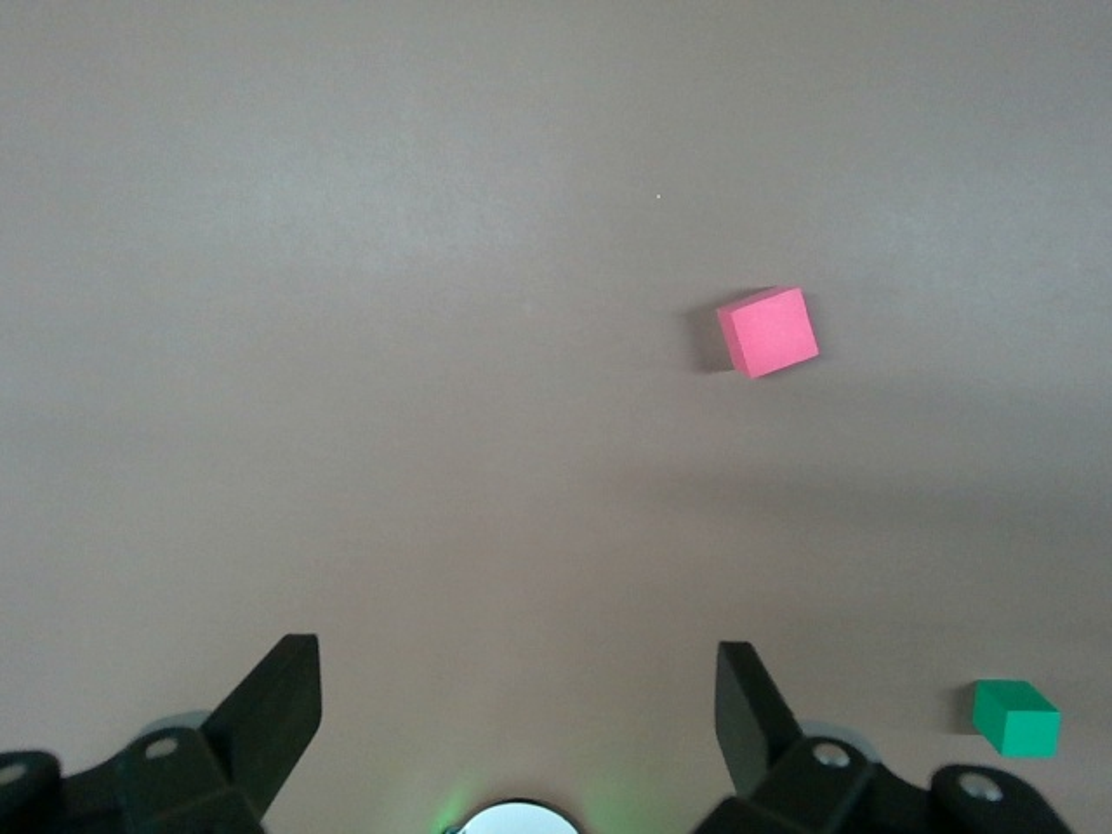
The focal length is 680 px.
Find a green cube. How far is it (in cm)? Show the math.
Position in the image: (1017, 720)
Opposite edges: (1016, 681), (1016, 756)
Span in pixels = 756 - 681 = 75 px
Physical span ~ 6.9 cm
Depth = focal length * physical span / span in pixels = 680 * 6.9 / 75 = 62.6 cm
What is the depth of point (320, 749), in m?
0.721
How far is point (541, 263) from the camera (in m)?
0.605
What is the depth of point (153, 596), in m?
0.690
